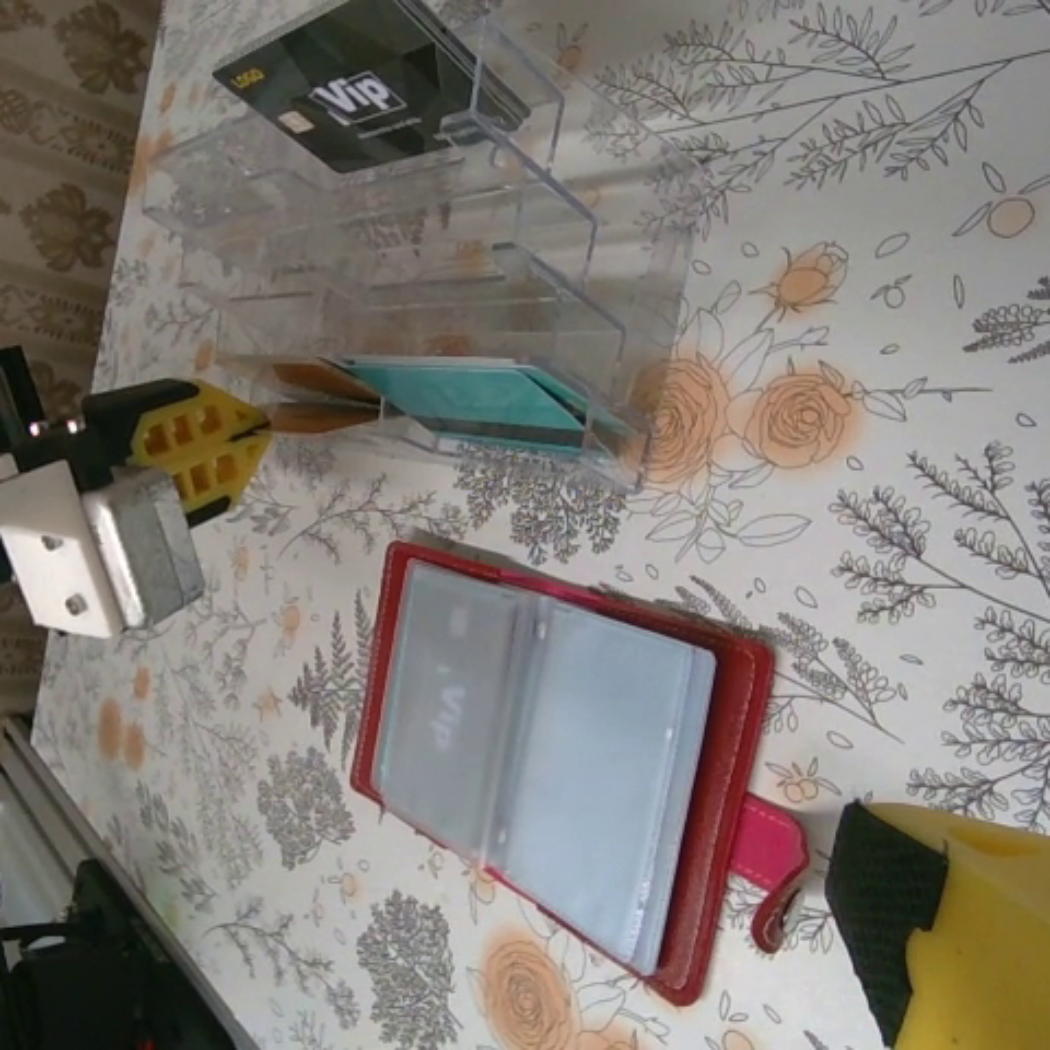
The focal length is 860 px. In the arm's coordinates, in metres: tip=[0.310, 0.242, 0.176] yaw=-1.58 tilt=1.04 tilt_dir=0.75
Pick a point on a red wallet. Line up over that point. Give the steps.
Red wallet: pixel (740, 832)
Going straight down, the gripper lands at: (943, 774)
Offset right in the picture ≈ -0.051 m
Offset up in the picture ≈ -0.016 m
Picture right, in the arm's axes = (cos(yaw), sin(yaw)) = (cos(-1.58), sin(-1.58)) = (-0.009, -1.000)
Picture up, in the arm's axes = (-sin(yaw), cos(yaw)) = (1.000, -0.009)
Move = offset right × picture right + offset up × picture up = -0.051 × (-0.009, -1.000) + (-0.016) × (1.000, -0.009) = (-0.016, 0.051) m
New position = tip + move = (0.310, 0.242) + (-0.016, 0.051) = (0.294, 0.293) m
Distance to move = √((-0.016)² + 0.051²) = 0.053 m
Lined up already (within 0.02 m)? 0.053 ≥ 0.02, so no
